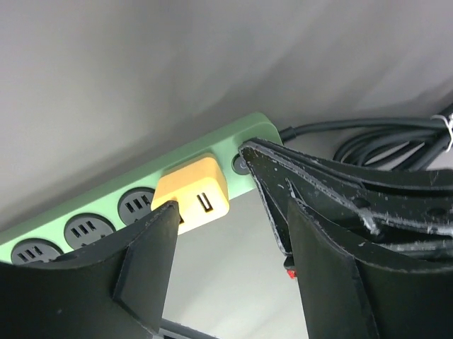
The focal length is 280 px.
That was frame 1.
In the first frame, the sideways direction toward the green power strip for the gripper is left.
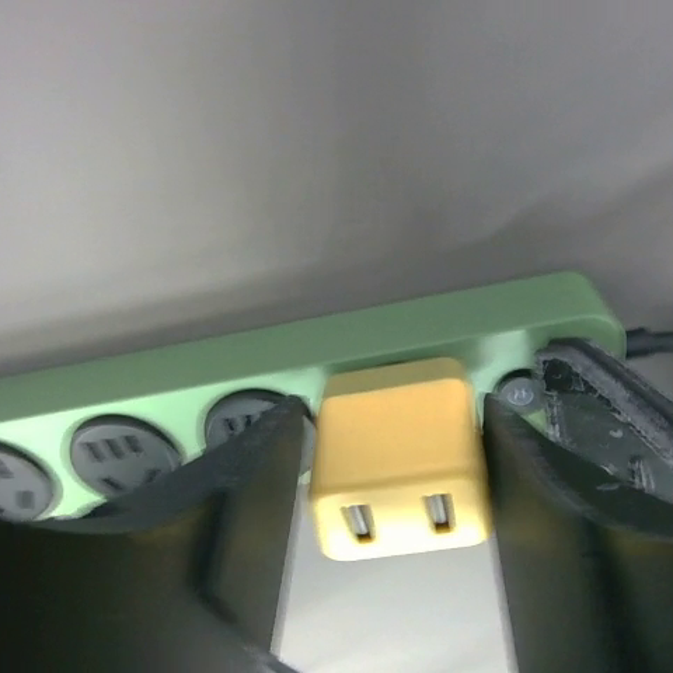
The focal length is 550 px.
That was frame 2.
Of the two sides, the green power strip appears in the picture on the right.
